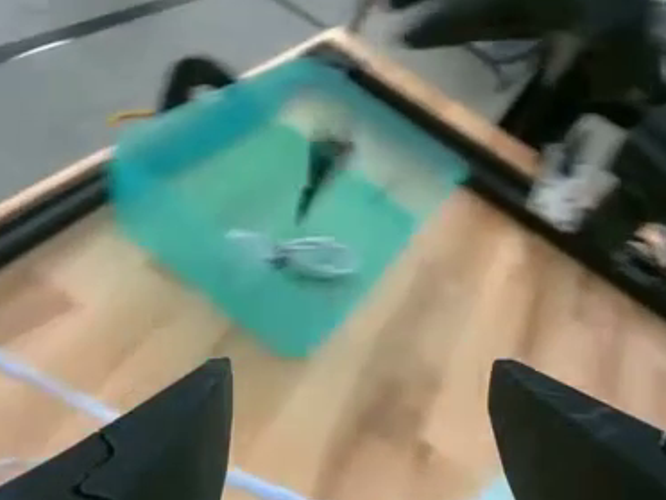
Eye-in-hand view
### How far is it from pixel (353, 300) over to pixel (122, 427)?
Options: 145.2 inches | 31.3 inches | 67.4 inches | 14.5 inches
14.5 inches

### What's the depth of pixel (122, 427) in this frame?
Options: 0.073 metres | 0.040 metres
0.073 metres

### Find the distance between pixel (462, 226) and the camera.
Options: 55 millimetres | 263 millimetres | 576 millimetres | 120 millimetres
576 millimetres

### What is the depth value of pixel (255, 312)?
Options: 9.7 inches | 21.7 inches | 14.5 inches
14.5 inches

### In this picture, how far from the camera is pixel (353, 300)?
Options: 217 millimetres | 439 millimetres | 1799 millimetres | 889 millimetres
439 millimetres

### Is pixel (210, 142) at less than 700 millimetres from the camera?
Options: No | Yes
Yes

